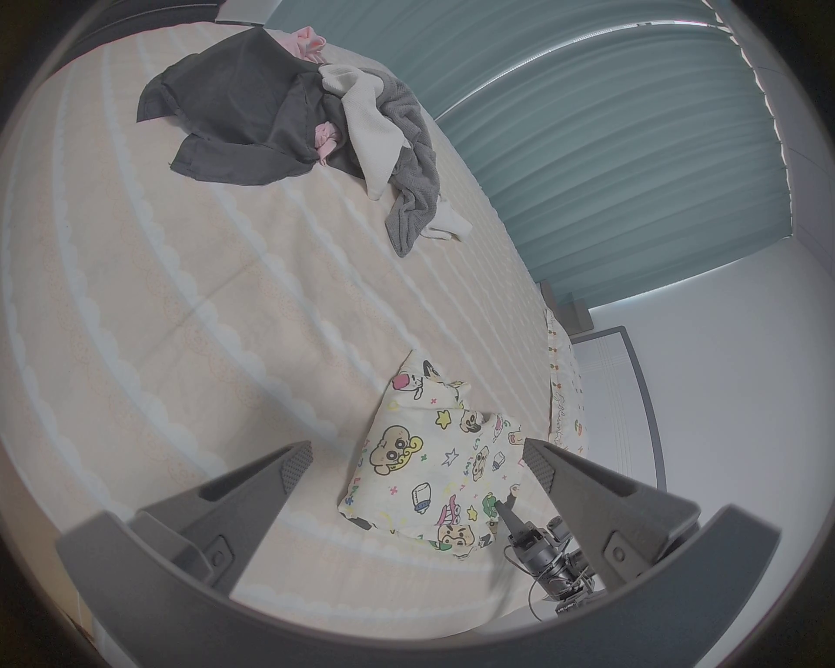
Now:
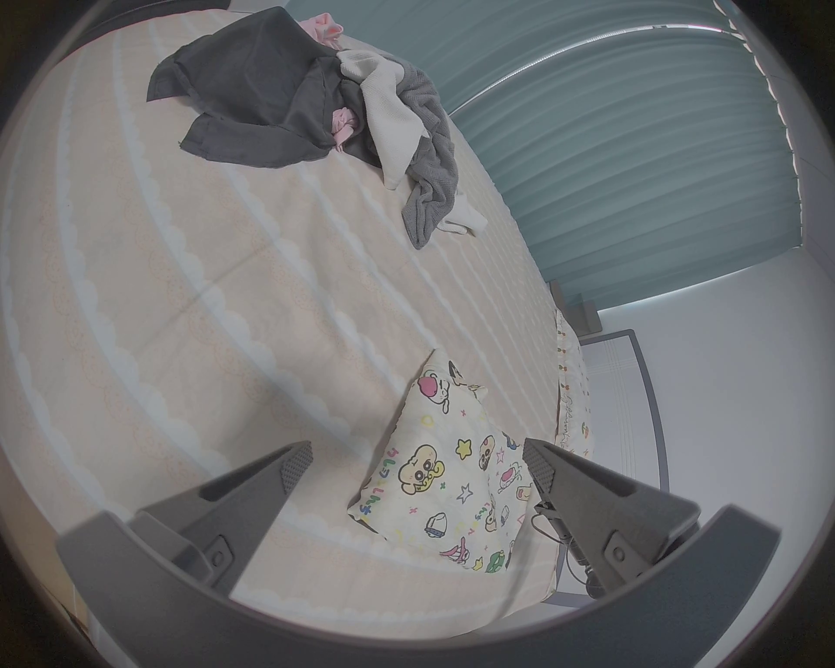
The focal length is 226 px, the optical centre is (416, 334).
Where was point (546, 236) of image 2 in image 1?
[535, 236]
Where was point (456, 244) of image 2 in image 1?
[440, 250]
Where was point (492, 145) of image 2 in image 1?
[480, 148]
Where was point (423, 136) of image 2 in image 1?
[404, 146]
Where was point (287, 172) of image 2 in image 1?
[272, 189]
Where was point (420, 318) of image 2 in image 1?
[404, 324]
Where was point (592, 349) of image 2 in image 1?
[584, 347]
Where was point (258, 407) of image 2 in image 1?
[250, 411]
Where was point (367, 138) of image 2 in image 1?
[350, 150]
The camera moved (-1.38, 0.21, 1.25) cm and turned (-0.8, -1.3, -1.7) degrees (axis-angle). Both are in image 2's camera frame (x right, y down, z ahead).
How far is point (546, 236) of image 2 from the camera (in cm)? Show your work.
In image 1: (535, 236)
Lens distortion: too large to triangulate
Depth by eye ≈ 126.4 cm
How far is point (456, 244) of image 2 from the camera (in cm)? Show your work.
In image 1: (440, 250)
Lens distortion: small
Corrected for the turn = (440, 250) rotated by (0.8, 1.3, 1.7) degrees = (448, 247)
Shift in x = 448 − 456 = -8 px, too small to triangulate
Depth by eye ≈ 41.6 cm
